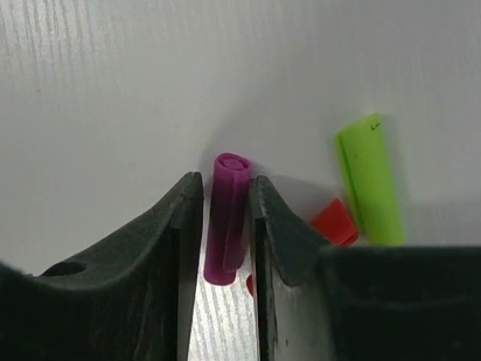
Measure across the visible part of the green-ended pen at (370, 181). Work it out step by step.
Actual span ≈ 1.5 cm
Edge pixels: (344, 188), (392, 177)
Apparent span = √((392 − 344)² + (188 − 177)²) = 49 px
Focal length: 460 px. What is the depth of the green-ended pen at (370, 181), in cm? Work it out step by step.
Depth = focal length × actual span ÷ apparent span = 460 × 1.5 ÷ 49 = 14.1 cm
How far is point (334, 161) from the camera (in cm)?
14.6
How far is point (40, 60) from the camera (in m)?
0.159
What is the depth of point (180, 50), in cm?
15.0
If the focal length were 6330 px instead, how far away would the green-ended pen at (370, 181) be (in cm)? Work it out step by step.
Depth = focal length × actual span ÷ apparent span = 6330 × 1.5 ÷ 49 = 193.8 cm
